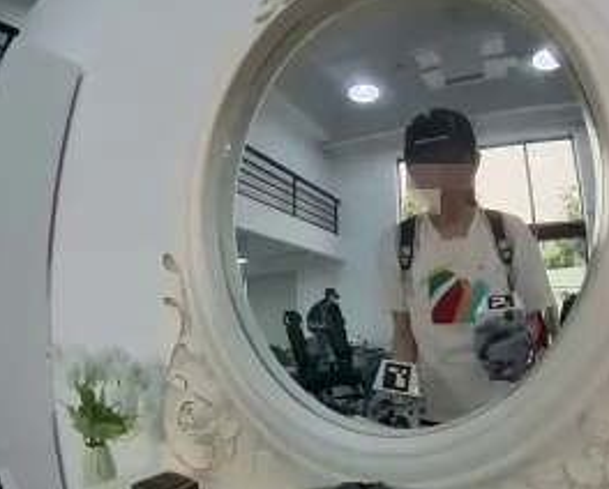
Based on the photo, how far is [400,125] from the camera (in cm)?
39.9

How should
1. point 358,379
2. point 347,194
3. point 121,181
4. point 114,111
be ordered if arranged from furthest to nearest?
1. point 114,111
2. point 121,181
3. point 347,194
4. point 358,379

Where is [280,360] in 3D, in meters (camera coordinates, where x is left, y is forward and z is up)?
(0.033, 0.421, -0.144)

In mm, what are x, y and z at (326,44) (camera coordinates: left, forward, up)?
(-24, 480, 284)

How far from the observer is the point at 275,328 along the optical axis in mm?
436

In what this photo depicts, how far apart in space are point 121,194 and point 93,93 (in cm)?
49.7

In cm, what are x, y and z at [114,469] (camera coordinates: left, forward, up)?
(32.2, 46.4, -34.2)

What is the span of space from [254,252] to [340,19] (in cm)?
35.2

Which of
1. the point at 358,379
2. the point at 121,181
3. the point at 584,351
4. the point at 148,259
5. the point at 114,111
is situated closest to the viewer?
the point at 584,351

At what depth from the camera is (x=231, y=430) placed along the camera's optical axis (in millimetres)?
402

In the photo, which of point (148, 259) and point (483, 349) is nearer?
point (483, 349)

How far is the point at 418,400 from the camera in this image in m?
0.32

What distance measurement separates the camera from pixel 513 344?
274 mm

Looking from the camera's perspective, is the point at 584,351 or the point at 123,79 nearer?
the point at 584,351

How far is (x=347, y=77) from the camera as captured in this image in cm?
45.2

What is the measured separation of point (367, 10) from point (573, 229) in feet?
1.29

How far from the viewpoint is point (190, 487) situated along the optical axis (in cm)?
37.1

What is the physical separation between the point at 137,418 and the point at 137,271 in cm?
24.7

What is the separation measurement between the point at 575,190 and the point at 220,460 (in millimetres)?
520

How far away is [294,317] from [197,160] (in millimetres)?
261

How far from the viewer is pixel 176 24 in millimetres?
727

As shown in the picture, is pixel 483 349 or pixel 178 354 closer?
pixel 483 349

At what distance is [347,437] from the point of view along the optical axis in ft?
1.08
